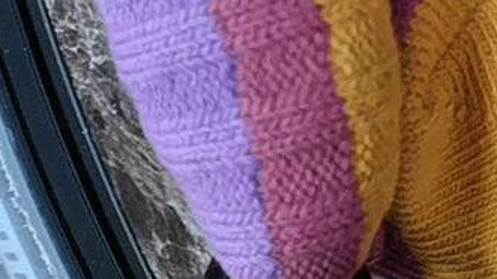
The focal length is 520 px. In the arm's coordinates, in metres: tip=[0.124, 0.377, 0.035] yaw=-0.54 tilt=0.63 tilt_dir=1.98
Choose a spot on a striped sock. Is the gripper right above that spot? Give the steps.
Striped sock: pixel (313, 11)
Where the gripper would land: (354, 192)
Offset right in the image ≈ 0.010 m (measured in the arm's xy plane; from this camera angle, the point appears left of the landing spot)
Offset up in the image ≈ 0.042 m
Image right, in the arm's axes = (cos(yaw), sin(yaw)) = (cos(-0.54), sin(-0.54)) = (0.858, -0.514)
Image up, in the arm's axes = (-sin(yaw), cos(yaw)) = (0.514, 0.858)
Move = offset right · image right + offset up · image up = 0.010 · (0.858, -0.514) + 0.042 · (0.514, 0.858) = (0.030, 0.031) m
Target = tip + move = (0.124, 0.377) + (0.030, 0.031) = (0.154, 0.408) m
Length of the move = √(0.030² + 0.031²) = 0.043 m
Lined up (within 0.02 m)? 0.043 ≥ 0.02, so no
